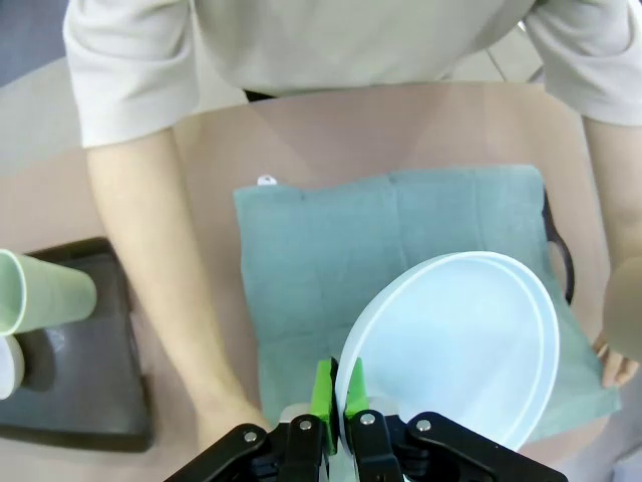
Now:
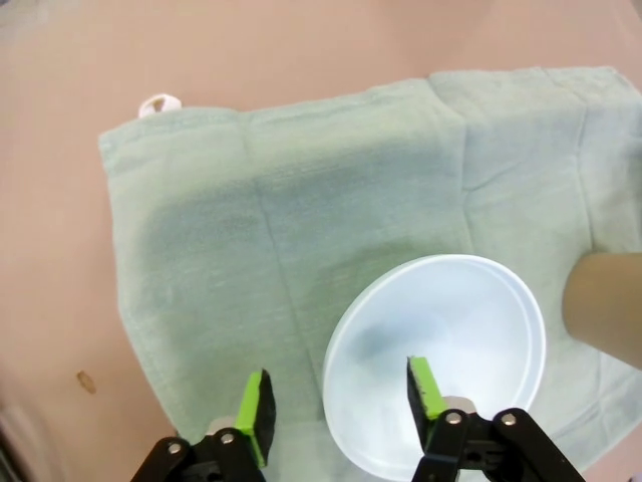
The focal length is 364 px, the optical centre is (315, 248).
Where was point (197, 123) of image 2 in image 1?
[280, 192]
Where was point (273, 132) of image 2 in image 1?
[311, 199]
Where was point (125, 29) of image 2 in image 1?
[249, 144]
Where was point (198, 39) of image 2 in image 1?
[282, 154]
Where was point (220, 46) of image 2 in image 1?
[291, 159]
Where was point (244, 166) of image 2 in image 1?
[298, 211]
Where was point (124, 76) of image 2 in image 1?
[249, 167]
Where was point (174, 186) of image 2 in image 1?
[269, 216]
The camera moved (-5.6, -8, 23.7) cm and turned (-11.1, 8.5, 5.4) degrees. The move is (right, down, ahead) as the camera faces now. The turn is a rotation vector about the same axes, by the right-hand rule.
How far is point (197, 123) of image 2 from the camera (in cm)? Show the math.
Same point in image 1: (280, 192)
Lens distortion: too large to triangulate
Estimated depth ≈ 17.1 cm
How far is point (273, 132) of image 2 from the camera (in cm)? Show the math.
Same point in image 1: (311, 199)
Lens distortion: small
Corrected for the turn = (311, 199) rotated by (11.1, -8.5, -5.4) degrees = (247, 126)
Shift in x = 247 - 273 = -26 px
Pixels from centre = 247 - 315 = -68 px
Depth = (focal length * move right - pixels from centre * move ahead) / shift = (364 * (-5.6) - (-68) * 23.7) / (-26) = (-2038.4 - (-1611.6)) / (-26) = -426.8 / (-26) = 16.4 cm
